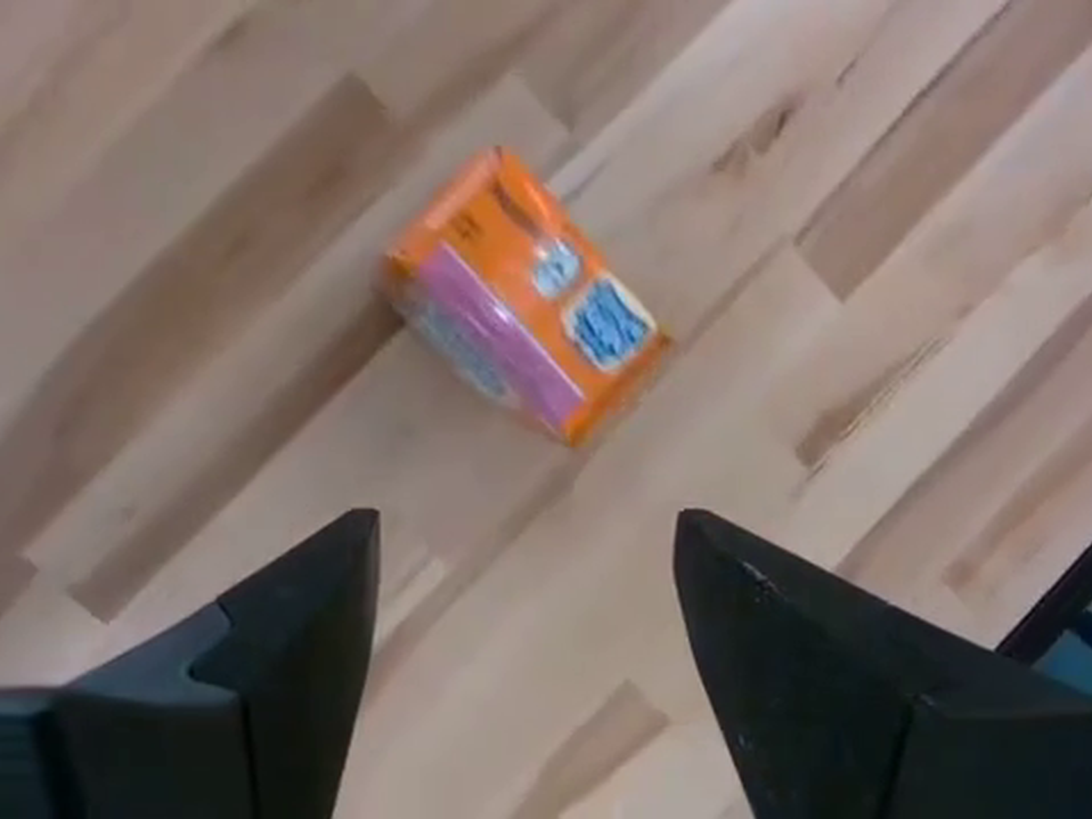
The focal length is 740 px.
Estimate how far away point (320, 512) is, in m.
0.314
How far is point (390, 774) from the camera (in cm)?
32.8
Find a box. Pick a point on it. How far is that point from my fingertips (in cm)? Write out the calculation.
Where the fingertips would meet: pixel (538, 546), depth ~ 11.0 cm
Box: pixel (520, 297), depth ~ 19.2 cm
Forward = object depth - fingertip depth = 19.2 - 11.0 = 8.2 cm
Right of the fingertips ~ 0.3 cm
Down from the fingertips ~ -5.0 cm
Distance = sqrt(forward**2 + right**2 + down**2) = sqrt(8.2**2 + 0.3**2 + (-5.0)**2) = 9.6 cm
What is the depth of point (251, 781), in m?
0.060
